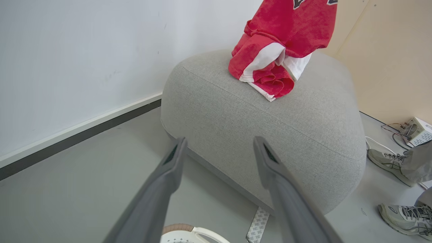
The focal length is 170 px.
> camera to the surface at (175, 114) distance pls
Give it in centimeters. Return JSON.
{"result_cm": 48.3}
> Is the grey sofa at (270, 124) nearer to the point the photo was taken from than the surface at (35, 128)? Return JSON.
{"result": true}
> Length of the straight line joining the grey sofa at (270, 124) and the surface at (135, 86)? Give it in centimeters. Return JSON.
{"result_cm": 53.5}
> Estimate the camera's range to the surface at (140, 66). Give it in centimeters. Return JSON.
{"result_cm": 60.5}
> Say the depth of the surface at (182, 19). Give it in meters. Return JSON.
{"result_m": 0.646}
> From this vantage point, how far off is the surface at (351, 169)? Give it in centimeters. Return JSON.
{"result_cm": 33.3}
